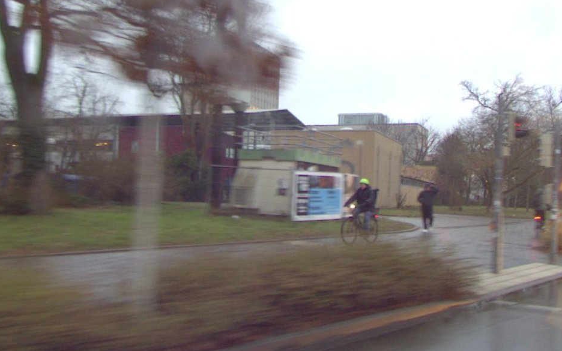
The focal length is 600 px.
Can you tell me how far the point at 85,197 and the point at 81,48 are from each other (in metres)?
20.3

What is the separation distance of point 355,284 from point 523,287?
4.82 m

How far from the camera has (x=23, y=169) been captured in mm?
16850

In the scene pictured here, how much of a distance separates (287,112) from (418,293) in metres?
62.8

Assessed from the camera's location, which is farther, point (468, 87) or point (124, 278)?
point (468, 87)

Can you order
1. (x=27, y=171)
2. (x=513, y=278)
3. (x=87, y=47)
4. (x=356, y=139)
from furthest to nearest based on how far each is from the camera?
(x=356, y=139)
(x=27, y=171)
(x=513, y=278)
(x=87, y=47)

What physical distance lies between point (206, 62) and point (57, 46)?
1.52m

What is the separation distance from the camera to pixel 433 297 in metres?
8.47

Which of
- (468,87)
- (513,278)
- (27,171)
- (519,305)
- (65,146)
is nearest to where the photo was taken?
(519,305)

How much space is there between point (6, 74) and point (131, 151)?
13.7m

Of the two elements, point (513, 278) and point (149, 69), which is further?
point (513, 278)

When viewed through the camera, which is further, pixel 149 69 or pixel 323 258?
pixel 323 258

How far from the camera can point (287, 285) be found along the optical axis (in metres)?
6.58

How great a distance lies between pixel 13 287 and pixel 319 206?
17.7 meters

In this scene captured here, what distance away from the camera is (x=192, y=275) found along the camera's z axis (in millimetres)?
6371

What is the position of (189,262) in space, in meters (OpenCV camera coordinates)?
(-1.03, 0.94, 6.62)

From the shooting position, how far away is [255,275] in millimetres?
6908

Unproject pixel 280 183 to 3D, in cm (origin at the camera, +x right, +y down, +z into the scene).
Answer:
(-2, 29, 2119)

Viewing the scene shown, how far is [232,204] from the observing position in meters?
22.8

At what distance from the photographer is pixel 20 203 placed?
1614 cm

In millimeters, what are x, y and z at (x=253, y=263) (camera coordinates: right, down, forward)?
(-337, 1028, 7144)

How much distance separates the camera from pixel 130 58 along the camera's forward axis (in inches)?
240

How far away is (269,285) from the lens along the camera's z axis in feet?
22.8
